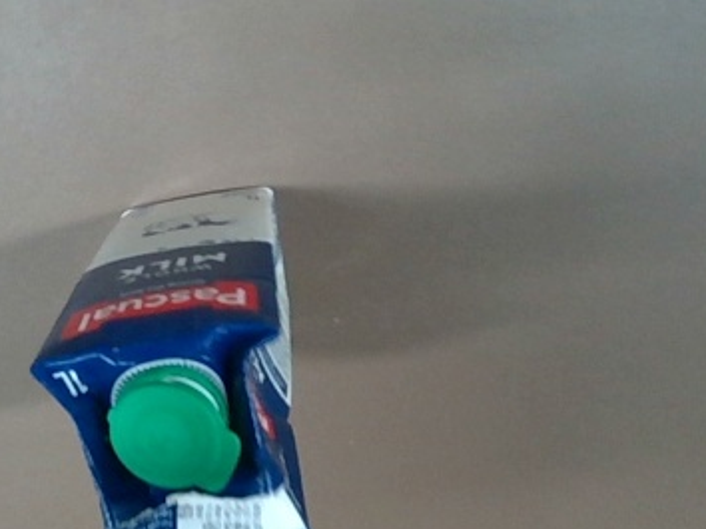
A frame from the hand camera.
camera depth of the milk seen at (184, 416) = 191mm
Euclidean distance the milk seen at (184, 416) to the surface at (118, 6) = 223mm
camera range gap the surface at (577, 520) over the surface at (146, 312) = 245mm
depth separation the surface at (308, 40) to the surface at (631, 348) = 71mm
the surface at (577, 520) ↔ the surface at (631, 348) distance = 109mm
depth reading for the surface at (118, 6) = 341mm
